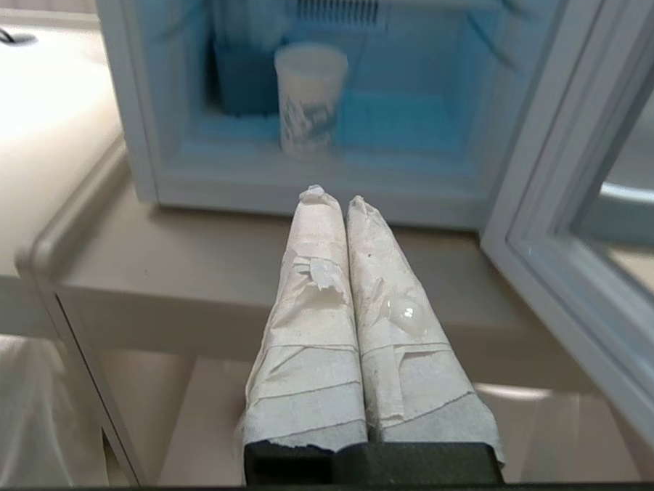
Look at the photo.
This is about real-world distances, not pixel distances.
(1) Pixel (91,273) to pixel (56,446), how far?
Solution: A straight line from pixel (91,273) to pixel (56,446) would be 18.5 inches long.
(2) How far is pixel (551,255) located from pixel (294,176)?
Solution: Measured in 3D, the distance from pixel (551,255) to pixel (294,176) is 9.7 inches.
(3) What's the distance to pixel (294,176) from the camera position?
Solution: From where the picture was taken, pixel (294,176) is about 18.8 inches away.
